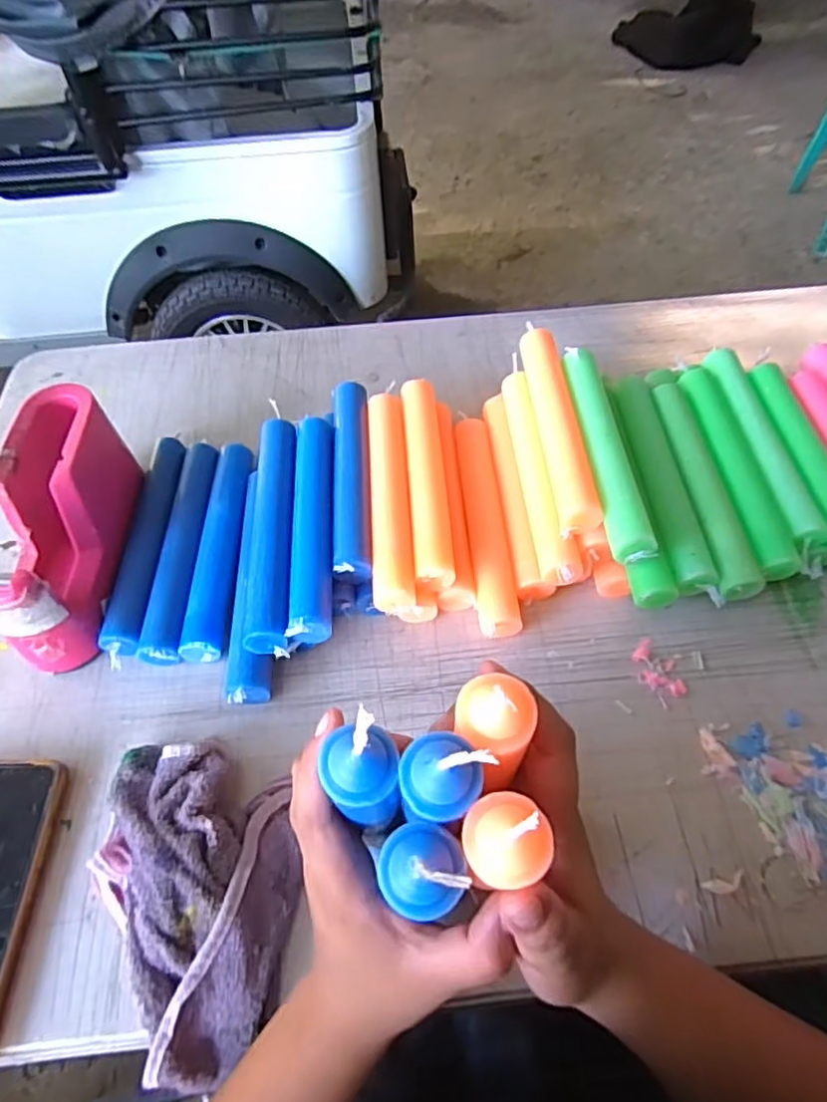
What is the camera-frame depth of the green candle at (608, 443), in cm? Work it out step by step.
Edge pixels: (568, 348), (640, 558)
Actual size across the line of sight ≈ 16.6 cm
Size in pixels = √((640 - 568)² + (558 - 348)²) = 222 px
Focal length ≈ 640 px
Distance from the camera = focal length · actual size / size in pixels = 640 · 16.6 / 222 = 47.9 cm
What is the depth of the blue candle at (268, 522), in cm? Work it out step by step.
Edge pixels: (274, 419), (266, 655)
Actual size across the line of sight ≈ 17.7 cm
Size in pixels = √((274 - 266)² + (655 - 419)²) = 236 px
Distance from the camera = focal length · actual size / size in pixels = 640 · 17.7 / 236 = 48.0 cm
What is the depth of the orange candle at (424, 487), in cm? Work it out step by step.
Edge pixels: (420, 379), (437, 594)
Actual size across the line of sight ≈ 16.8 cm
Size in pixels = √((437 - 420)² + (594 - 379)²) = 216 px
Distance from the camera = focal length · actual size / size in pixels = 640 · 16.8 / 216 = 49.8 cm
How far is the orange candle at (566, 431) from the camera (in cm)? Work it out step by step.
Edge pixels: (533, 327), (586, 542)
Actual size across the line of sight ≈ 17.2 cm
Size in pixels = √((586 - 533)² + (542 - 327)²) = 221 px
Distance from the camera = focal length · actual size / size in pixels = 640 · 17.2 / 221 = 49.8 cm
